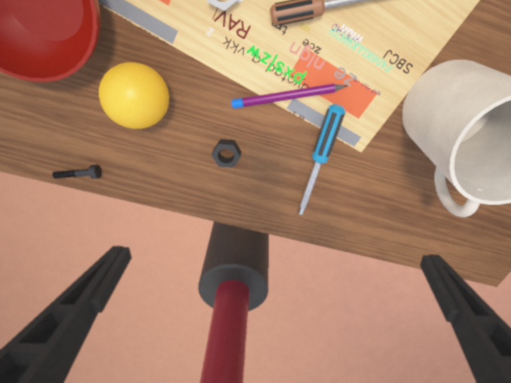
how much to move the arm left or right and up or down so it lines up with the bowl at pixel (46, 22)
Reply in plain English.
Roughly 20.0 cm to the left and 3.8 cm up.
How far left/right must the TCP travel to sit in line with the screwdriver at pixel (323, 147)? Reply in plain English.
4.2 cm to the right, approximately.
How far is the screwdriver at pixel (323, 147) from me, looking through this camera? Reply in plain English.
Close to 33.7 cm.
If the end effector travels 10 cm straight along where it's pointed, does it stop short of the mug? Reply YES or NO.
YES
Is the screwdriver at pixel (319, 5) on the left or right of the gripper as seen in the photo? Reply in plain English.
The answer is right.
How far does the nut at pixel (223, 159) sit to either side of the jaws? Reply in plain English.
6.0 cm to the left or so.
